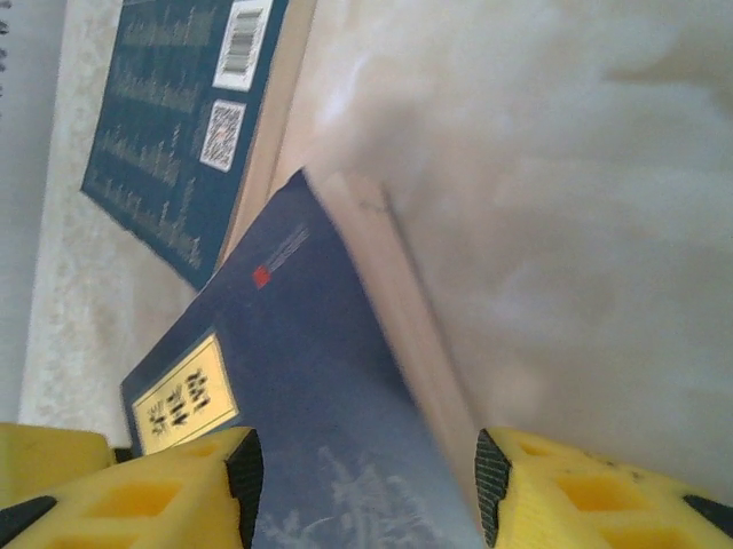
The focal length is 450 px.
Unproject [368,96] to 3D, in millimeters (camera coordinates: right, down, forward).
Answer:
(0, -56, 139)

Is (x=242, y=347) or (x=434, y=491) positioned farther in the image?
(x=242, y=347)

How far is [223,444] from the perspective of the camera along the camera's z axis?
0.08 meters

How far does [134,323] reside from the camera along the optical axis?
0.26 m

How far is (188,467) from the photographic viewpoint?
0.239 feet

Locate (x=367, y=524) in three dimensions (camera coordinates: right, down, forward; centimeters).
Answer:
(0.0, 6.4, 11.6)

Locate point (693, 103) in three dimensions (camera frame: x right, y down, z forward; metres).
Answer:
(0.060, -0.032, 0.082)

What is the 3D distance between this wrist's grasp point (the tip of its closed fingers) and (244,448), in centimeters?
2.6

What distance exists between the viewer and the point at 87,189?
28.9 centimetres

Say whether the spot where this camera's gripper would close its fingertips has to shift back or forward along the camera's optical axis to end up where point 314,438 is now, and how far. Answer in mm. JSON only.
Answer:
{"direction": "forward", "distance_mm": 34}

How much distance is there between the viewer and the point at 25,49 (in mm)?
442

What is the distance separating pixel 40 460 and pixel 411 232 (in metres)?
0.15

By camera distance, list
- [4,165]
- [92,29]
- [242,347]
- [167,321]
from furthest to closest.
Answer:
[4,165]
[92,29]
[167,321]
[242,347]

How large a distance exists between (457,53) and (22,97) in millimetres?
513

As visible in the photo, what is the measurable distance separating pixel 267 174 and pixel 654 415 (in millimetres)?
143

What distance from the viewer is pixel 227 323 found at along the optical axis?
156 millimetres

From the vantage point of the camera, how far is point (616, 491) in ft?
0.22

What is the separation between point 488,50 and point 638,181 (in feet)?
0.16

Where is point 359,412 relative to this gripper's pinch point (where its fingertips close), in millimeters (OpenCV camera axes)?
(-3, -1, 22)

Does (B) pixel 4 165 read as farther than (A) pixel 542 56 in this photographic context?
Yes

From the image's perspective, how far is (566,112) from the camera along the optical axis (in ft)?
0.32

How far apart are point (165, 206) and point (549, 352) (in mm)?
180

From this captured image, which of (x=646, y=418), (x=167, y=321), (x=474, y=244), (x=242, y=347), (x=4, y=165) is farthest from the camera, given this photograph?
(x=4, y=165)

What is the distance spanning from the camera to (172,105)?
213 mm

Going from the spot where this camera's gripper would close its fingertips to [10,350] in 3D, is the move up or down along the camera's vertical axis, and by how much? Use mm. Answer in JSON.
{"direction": "down", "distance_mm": 45}

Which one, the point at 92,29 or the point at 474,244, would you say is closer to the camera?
the point at 474,244

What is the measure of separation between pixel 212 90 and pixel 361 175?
9.1 cm
